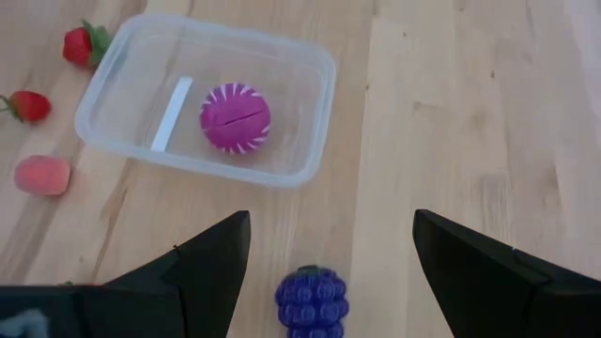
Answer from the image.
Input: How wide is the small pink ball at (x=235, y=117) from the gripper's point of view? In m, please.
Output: 0.052 m.
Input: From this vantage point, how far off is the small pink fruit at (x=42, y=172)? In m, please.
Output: 0.223 m.
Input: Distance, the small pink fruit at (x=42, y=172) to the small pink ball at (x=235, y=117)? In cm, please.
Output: 14.9 cm.
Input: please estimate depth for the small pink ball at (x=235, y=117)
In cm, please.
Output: 22.4 cm.
